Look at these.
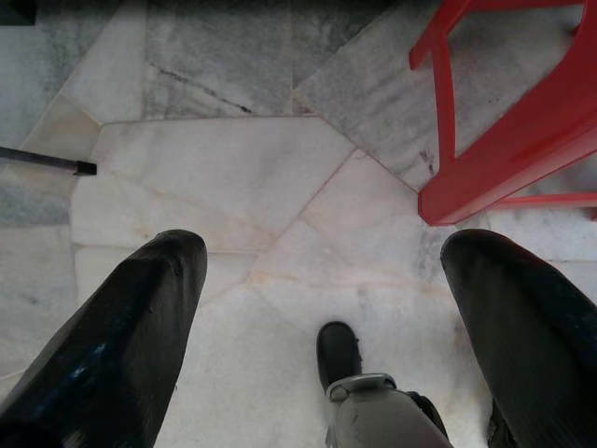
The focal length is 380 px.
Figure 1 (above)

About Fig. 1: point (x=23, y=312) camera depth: 26.8 inches
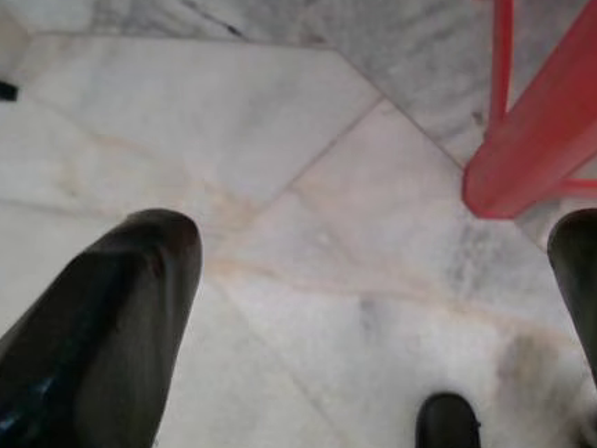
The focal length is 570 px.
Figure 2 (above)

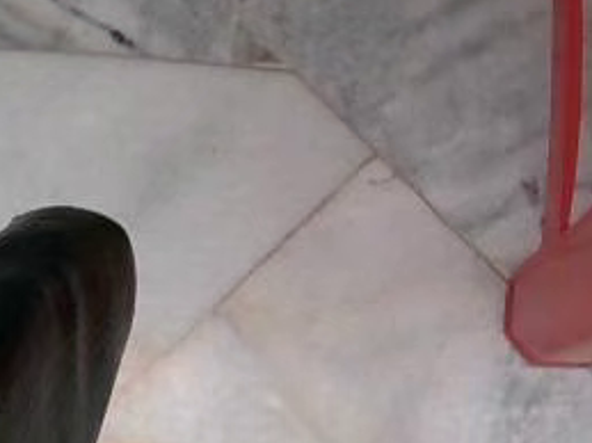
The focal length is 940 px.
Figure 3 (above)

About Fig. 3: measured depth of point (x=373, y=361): 25.9 inches
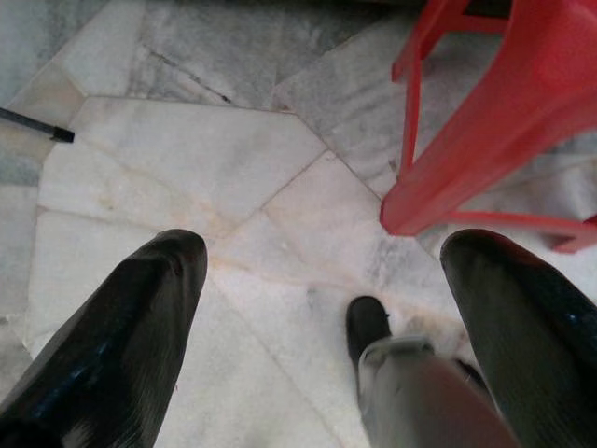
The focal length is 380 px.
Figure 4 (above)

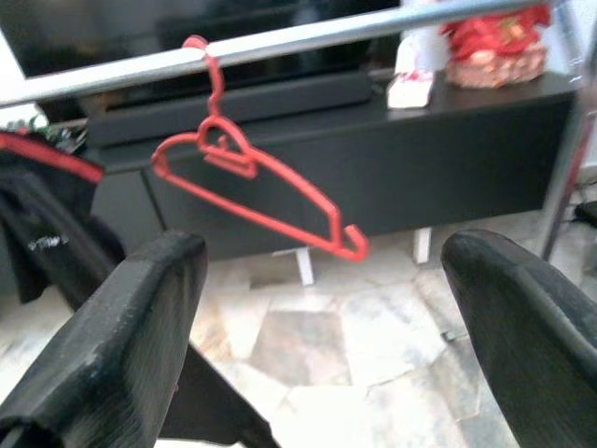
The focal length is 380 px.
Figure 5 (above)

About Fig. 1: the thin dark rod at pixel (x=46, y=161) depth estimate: 25.2 inches
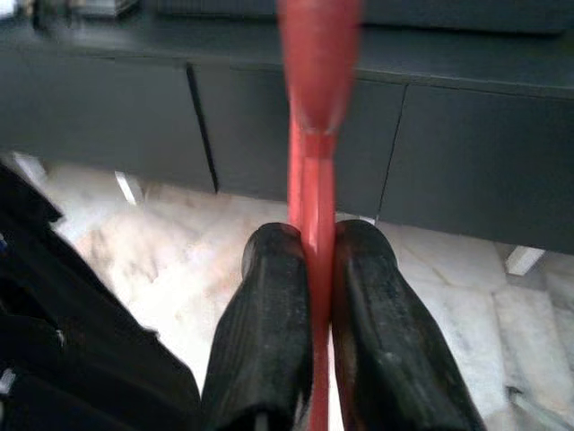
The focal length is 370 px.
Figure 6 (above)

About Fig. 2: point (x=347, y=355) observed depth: 25.3 inches
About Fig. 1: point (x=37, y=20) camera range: 29.5 inches
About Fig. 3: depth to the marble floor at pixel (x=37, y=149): 28.1 inches
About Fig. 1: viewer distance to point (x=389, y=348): 24.7 inches
